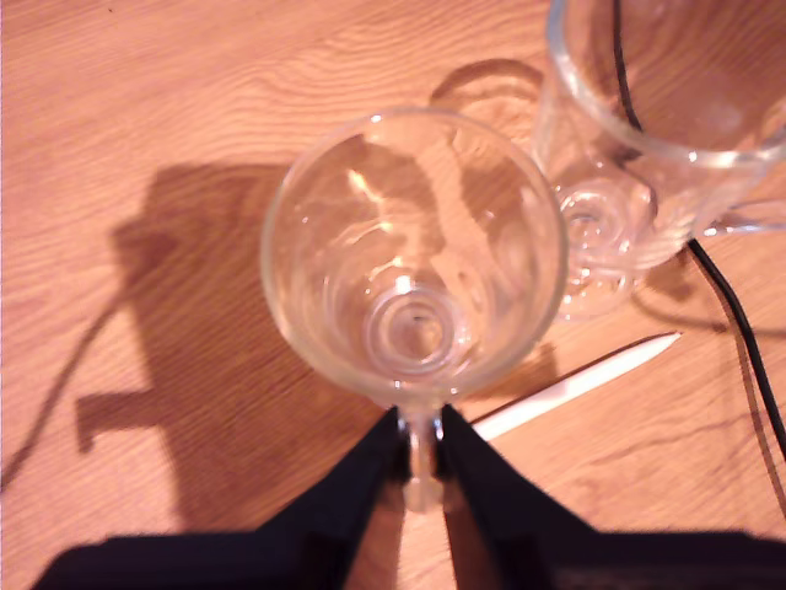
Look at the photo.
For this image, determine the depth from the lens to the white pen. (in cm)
22.6 centimeters
